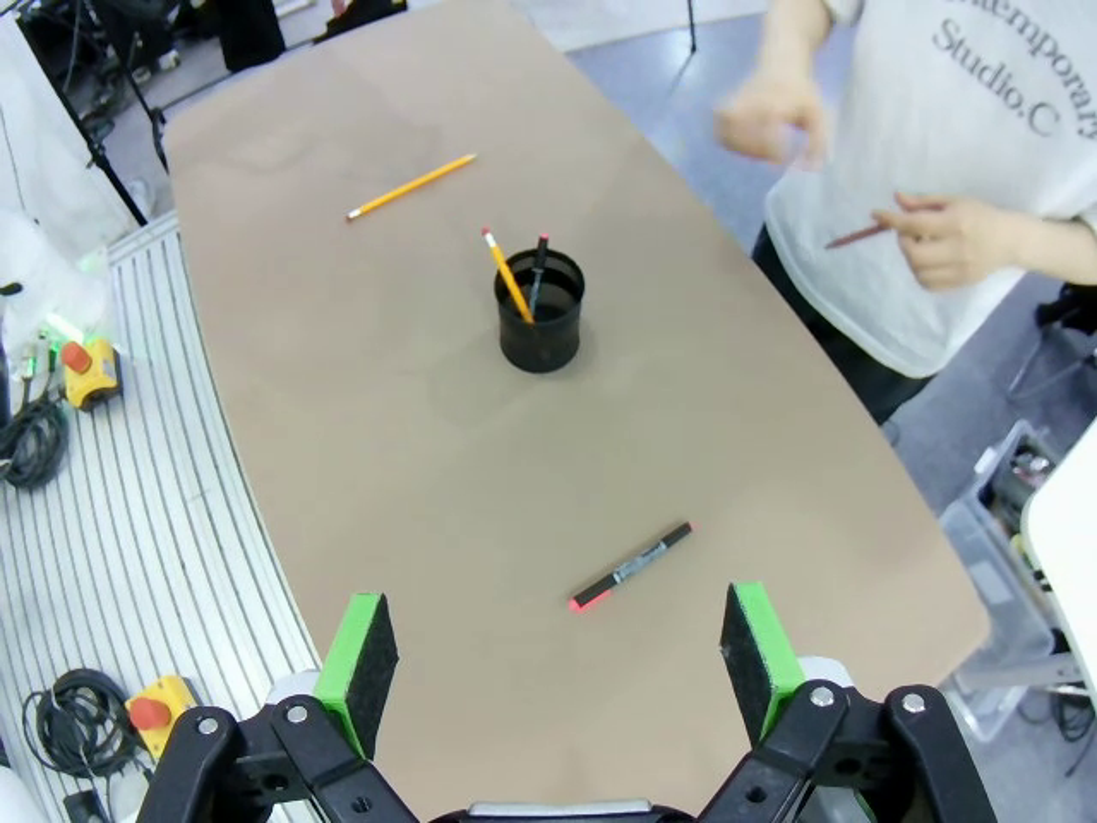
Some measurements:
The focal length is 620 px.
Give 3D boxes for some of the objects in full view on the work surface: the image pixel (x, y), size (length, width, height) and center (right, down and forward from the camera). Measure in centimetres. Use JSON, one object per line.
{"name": "black pen cup", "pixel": [549, 343], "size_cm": [9.0, 8.0, 9.2], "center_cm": [-0.9, -9.2, 59.9]}

